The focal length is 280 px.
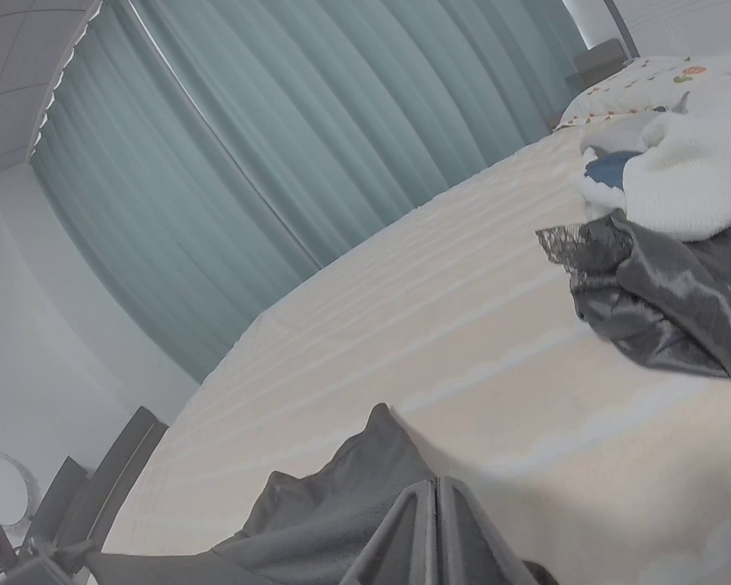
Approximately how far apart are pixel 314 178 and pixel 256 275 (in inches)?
26.73

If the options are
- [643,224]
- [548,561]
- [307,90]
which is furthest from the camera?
[307,90]

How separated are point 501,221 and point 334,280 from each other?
55.3 centimetres

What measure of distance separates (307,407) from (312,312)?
40.4 cm

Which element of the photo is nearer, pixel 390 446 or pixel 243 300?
pixel 390 446

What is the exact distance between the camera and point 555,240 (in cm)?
14.1

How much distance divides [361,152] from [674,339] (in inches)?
55.17

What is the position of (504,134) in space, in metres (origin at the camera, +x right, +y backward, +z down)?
(0.603, -1.148, -0.756)

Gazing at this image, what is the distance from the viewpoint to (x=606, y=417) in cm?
9.9

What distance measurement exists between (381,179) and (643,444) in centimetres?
140.3

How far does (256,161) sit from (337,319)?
1.25m

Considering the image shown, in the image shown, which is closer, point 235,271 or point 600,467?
point 600,467

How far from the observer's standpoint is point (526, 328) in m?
0.19

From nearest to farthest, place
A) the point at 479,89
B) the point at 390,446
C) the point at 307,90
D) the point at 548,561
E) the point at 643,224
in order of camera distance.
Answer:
the point at 548,561 < the point at 643,224 < the point at 390,446 < the point at 479,89 < the point at 307,90

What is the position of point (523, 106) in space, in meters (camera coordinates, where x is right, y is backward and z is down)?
(0.670, -1.076, -0.892)

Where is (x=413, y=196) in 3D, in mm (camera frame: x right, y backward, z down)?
(220, -1346, -467)

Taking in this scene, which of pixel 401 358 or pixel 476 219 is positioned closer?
pixel 401 358

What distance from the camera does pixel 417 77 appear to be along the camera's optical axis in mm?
1110

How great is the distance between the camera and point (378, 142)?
4.166 ft

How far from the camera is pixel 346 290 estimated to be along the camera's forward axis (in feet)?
2.16

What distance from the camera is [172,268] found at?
181.1cm

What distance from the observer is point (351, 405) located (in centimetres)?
26.6

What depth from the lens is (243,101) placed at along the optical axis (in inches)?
50.30
